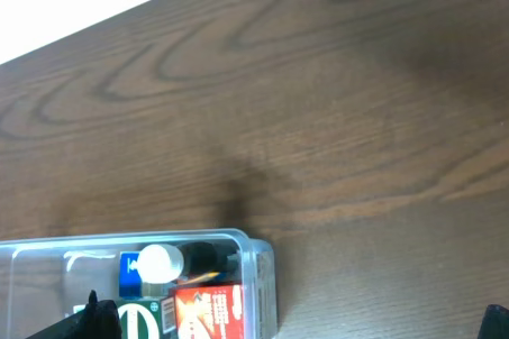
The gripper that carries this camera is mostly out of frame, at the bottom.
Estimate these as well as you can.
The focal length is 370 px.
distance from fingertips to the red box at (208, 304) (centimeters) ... 26.6
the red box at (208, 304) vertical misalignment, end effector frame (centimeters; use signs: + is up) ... -15.8
